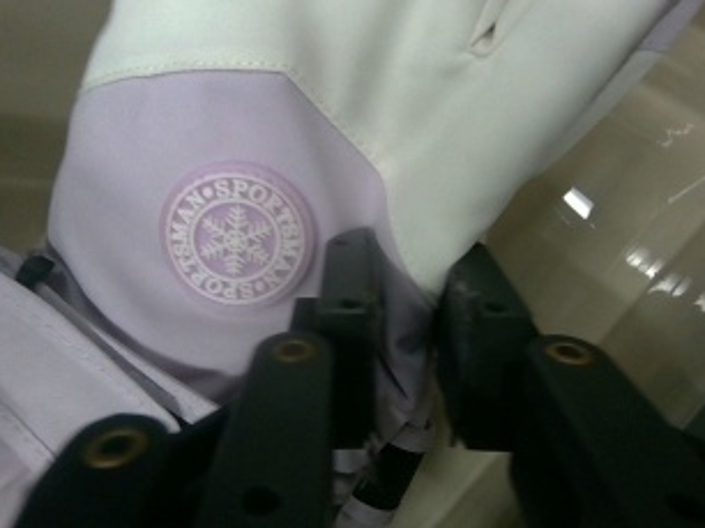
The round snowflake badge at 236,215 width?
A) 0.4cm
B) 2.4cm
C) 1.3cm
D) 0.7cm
B
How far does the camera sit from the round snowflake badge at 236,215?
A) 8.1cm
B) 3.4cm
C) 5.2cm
A
